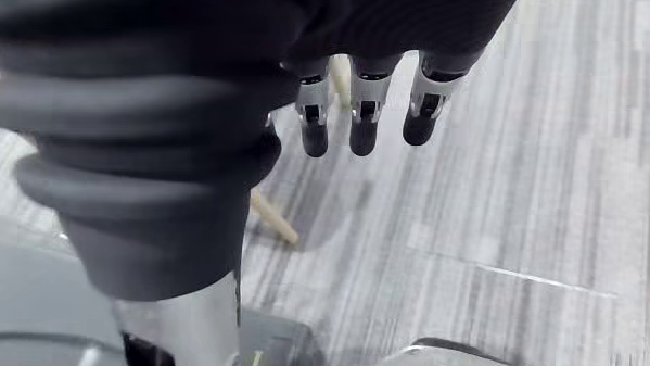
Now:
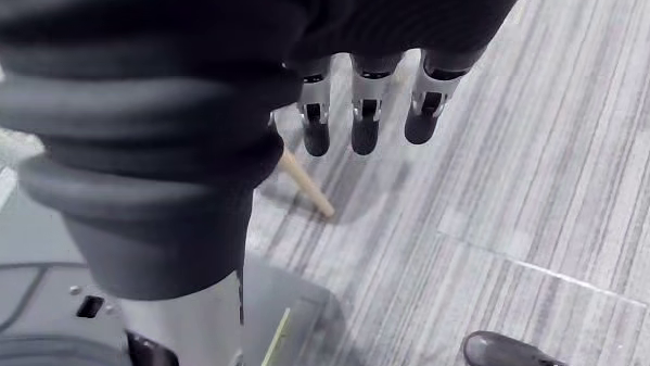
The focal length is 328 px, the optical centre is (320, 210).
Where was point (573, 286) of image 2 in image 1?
[545, 286]
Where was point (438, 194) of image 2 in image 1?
[403, 210]
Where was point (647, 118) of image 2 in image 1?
[585, 123]
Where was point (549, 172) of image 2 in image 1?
[504, 178]
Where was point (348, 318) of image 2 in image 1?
[326, 352]
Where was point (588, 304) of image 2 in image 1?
[562, 302]
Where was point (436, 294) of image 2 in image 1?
[414, 313]
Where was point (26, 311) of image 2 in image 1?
out of view
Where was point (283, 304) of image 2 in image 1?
[253, 347]
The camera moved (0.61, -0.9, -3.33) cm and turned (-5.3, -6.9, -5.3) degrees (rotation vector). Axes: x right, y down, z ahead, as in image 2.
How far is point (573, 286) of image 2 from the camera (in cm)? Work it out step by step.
Same point in image 1: (545, 286)
Lens distortion: small
With the camera's turn undone = (545, 286) rotated by (5.3, 6.9, 5.3) degrees = (595, 284)
Parallax in x = 595 - 573 = 22 px
Pixels from centre = 595 - 320 = 275 px
Depth = (focal length × move right - pixels from centre × move ahead) / parallax = (328 × 0.61 - 275 × (-3.33)) / 22 = (200.08 - (-915.75)) / 22 = 1115.83 / 22 = 50.7 cm
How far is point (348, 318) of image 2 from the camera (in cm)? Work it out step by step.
Same point in image 1: (326, 352)
Lens distortion: small
With the camera's turn undone = (326, 352) rotated by (5.3, 6.9, 5.3) degrees = (353, 320)
Parallax in x = 353 - 348 = 5 px, too small to triangulate
Estimated depth ≈ 62.1 cm
